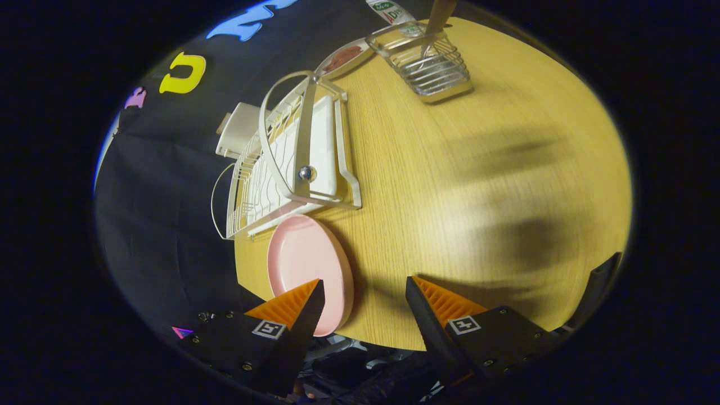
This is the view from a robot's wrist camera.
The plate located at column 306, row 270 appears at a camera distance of 0.233 m.
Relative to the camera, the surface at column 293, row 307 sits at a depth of 0.091 m.
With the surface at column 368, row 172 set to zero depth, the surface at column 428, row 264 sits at -0.062 m.
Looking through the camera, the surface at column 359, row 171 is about 0.218 m away.
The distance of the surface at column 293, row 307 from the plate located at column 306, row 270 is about 0.150 m.
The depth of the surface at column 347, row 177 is 0.205 m.
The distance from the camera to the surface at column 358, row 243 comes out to 0.202 m.
